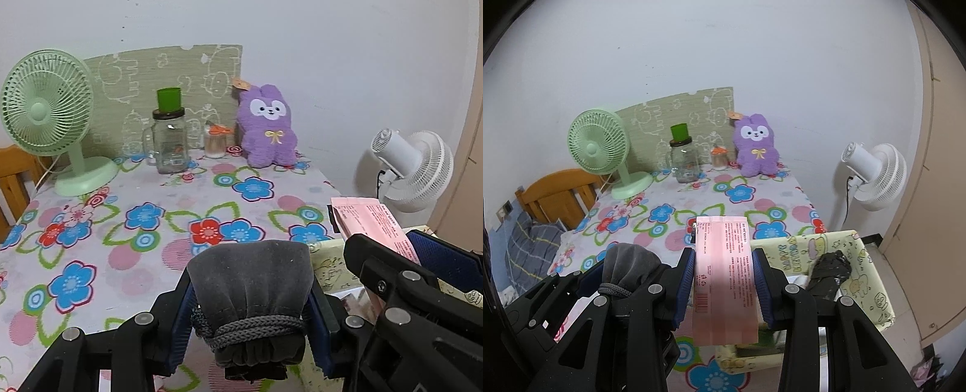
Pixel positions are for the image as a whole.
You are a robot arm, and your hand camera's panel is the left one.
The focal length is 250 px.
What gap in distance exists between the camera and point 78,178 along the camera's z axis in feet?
1.647

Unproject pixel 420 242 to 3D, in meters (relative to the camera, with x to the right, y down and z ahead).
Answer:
(0.098, 0.024, 0.112)

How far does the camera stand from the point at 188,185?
52.2 centimetres

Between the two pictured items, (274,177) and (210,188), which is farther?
(274,177)

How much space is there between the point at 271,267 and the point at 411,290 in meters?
0.052

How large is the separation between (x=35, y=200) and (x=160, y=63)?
0.461m

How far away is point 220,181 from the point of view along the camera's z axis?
53.6cm

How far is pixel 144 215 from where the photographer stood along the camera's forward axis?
16.98 inches

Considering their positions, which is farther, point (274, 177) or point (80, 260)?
point (274, 177)

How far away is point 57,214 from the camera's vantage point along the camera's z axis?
0.423 metres

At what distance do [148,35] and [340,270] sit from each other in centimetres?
63.7

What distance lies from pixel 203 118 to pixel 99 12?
419 millimetres

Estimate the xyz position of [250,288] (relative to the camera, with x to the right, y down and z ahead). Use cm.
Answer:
(0.3, 3.3, 8.7)

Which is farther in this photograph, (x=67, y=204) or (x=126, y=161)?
(x=126, y=161)

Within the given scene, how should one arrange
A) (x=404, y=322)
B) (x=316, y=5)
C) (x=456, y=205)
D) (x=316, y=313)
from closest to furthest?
(x=404, y=322) < (x=316, y=313) < (x=316, y=5) < (x=456, y=205)

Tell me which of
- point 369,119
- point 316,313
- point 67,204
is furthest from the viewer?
point 369,119

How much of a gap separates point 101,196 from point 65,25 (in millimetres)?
468

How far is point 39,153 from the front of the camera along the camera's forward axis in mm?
394

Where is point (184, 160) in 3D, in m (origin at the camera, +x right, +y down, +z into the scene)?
(-0.128, -0.079, 0.560)

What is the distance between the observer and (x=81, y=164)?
51.4 centimetres

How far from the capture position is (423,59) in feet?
2.172

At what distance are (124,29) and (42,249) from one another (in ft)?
1.732

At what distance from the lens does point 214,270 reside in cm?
9.7
